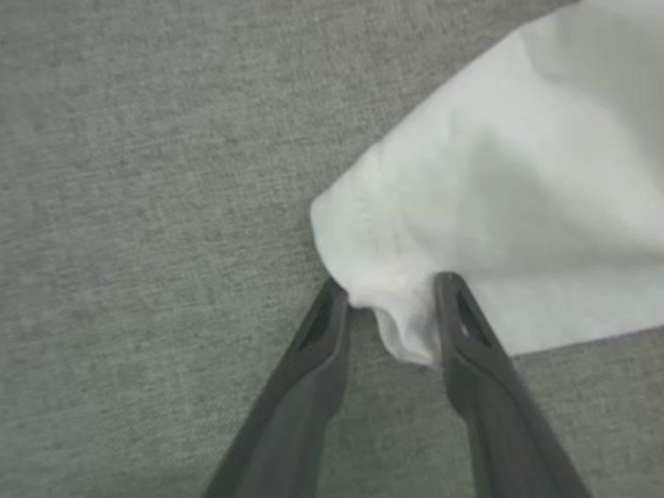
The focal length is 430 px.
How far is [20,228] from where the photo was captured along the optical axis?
102mm

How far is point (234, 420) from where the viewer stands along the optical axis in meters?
0.098

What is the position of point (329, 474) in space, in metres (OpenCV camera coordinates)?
(-0.001, 0.052, 0.097)

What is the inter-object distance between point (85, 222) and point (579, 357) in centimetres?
11.6

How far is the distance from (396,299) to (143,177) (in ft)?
0.204

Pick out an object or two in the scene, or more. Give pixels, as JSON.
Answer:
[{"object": "white sleeve", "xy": [610, 176]}]

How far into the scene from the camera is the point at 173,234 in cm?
9.9

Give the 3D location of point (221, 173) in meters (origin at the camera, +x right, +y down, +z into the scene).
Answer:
(-0.024, -0.017, 0.099)

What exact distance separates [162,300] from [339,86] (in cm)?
6.2

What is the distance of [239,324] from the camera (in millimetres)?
98

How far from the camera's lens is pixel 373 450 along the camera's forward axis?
9.6 centimetres

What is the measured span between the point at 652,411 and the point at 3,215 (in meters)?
0.156

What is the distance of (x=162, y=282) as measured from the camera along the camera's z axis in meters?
0.099

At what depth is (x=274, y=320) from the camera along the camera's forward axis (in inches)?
3.83

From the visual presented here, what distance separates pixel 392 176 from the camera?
94 mm
